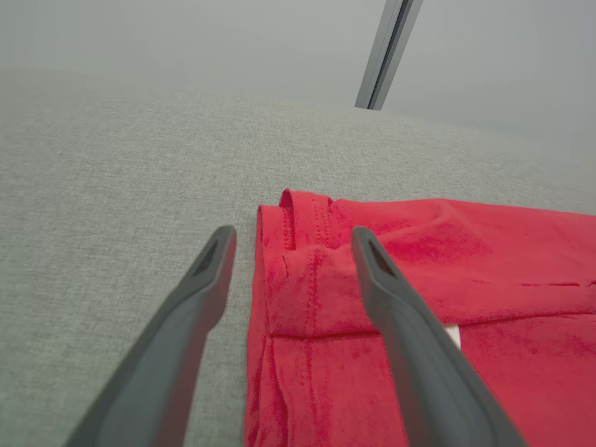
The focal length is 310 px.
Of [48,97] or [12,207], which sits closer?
[12,207]

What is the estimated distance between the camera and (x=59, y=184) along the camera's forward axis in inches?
7.55

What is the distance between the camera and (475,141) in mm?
330

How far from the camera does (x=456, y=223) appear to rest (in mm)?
196

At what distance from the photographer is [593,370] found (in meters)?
0.151

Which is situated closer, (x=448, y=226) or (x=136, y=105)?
(x=448, y=226)

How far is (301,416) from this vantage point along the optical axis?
11.7cm

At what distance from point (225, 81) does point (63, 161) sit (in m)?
0.485

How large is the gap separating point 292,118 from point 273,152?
0.075m

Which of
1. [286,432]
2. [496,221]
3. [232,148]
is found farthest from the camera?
[232,148]

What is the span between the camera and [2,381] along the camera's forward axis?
117 millimetres

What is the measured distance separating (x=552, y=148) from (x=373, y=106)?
0.390 m

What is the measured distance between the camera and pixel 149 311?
14.3 cm

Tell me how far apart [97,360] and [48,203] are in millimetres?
108

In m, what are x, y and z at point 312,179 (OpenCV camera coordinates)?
(0.012, -0.034, 0.231)

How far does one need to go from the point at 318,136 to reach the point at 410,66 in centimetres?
46.8

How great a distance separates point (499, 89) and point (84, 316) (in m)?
0.811

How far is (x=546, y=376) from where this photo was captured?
14.8cm

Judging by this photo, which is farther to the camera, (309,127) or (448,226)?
(309,127)

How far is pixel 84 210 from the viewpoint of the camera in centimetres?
17.9

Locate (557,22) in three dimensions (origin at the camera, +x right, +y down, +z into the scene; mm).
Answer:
(508, -393, 546)

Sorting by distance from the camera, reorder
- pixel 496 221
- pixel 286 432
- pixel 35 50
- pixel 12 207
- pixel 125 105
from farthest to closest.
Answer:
pixel 35 50
pixel 125 105
pixel 496 221
pixel 12 207
pixel 286 432

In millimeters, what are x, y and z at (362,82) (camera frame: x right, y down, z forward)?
(138, -300, 633)
